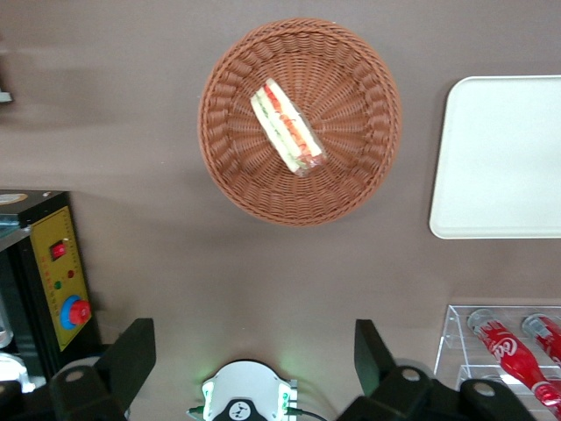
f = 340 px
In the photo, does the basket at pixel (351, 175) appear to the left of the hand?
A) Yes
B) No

B

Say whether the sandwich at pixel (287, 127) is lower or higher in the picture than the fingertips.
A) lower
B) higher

B

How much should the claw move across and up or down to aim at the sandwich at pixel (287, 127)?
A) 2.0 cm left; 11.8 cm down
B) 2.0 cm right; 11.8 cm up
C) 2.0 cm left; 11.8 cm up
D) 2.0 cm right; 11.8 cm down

B

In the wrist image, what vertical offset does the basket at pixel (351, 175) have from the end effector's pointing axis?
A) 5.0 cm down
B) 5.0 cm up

B

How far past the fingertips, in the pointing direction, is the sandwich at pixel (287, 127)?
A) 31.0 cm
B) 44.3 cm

A

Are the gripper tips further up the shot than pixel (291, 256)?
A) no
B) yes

A

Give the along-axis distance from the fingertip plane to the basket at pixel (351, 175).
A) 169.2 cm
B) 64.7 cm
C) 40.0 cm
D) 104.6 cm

C

